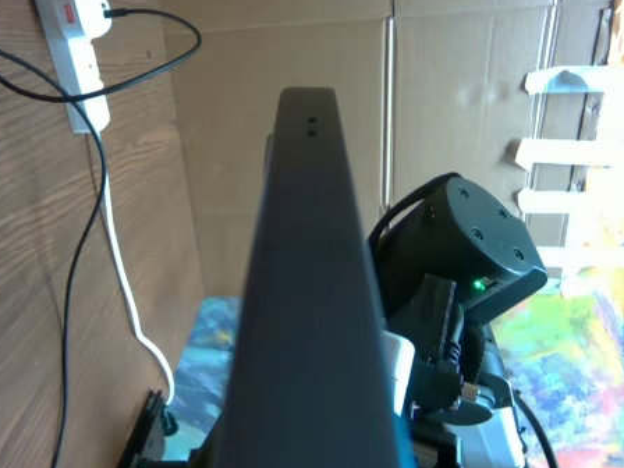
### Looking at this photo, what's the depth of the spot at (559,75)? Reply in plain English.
The estimated depth of the spot at (559,75) from the camera is 35.3 inches.

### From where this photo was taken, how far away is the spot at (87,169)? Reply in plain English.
The spot at (87,169) appears at a camera distance of 20.8 inches.

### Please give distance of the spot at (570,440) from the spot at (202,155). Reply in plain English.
Going straight from the spot at (570,440) to the spot at (202,155) covers 48.5 inches.

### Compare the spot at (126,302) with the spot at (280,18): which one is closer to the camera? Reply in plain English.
Between the spot at (126,302) and the spot at (280,18), the one that comes first in depth is the spot at (126,302).

